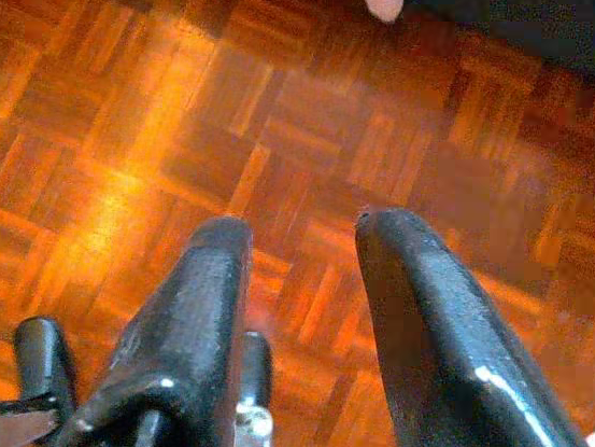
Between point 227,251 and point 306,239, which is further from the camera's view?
point 306,239

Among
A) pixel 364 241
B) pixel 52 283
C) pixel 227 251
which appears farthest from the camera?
pixel 52 283

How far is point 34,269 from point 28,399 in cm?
19.3

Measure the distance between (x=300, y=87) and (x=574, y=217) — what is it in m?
0.49

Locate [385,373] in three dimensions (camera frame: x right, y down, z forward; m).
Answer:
(0.016, 0.028, 0.082)

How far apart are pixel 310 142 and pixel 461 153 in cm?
24.5

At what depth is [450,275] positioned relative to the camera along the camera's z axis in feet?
0.22

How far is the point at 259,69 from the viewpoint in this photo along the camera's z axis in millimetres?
692

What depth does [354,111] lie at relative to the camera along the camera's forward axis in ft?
2.29

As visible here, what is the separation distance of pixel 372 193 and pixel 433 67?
0.23 m

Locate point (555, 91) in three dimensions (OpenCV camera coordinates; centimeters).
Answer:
(42.9, -22.1, 72.1)

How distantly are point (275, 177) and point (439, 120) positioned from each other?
0.28 metres

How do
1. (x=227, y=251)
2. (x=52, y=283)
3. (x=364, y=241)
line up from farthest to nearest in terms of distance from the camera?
1. (x=52, y=283)
2. (x=364, y=241)
3. (x=227, y=251)

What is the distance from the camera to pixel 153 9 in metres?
0.69

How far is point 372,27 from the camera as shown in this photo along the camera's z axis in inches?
27.75

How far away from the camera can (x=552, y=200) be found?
0.70 m

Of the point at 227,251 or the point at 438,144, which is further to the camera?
the point at 438,144

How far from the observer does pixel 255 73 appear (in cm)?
69.2

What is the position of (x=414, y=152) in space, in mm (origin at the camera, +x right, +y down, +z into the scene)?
(187, -115, 695)

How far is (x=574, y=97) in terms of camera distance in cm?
72.2

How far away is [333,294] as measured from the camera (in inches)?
26.29

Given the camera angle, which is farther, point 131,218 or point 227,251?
point 131,218

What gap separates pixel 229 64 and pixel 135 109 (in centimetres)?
17.0
